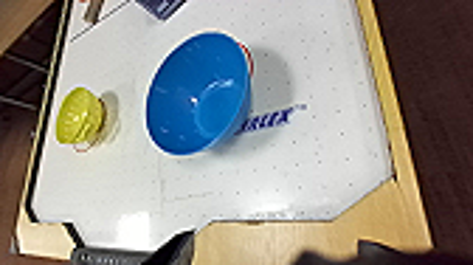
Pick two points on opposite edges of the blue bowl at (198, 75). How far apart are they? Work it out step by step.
Real size: about 14.8 cm
Endpoints: (198, 35), (198, 150)
Size in pixels = 150 - 35 = 115 px
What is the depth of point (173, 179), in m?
0.370
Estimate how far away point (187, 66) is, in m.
0.351
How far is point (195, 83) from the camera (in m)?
0.363
